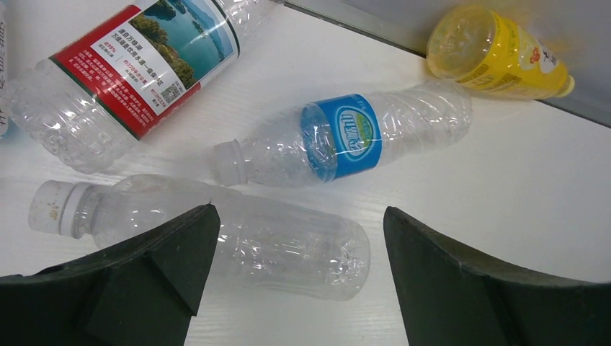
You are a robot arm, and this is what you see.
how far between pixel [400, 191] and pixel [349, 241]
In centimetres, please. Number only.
7.5

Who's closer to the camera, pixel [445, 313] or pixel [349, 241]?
pixel [445, 313]

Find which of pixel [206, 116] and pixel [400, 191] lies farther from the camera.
pixel [400, 191]

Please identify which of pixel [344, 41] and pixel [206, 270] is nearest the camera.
pixel [206, 270]

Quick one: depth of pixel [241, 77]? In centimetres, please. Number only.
25.9

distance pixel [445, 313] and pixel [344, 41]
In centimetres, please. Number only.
27.2

